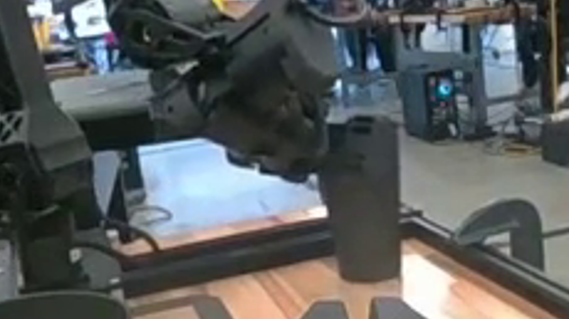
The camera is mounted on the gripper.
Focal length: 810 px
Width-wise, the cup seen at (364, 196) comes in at 6.3 centimetres.
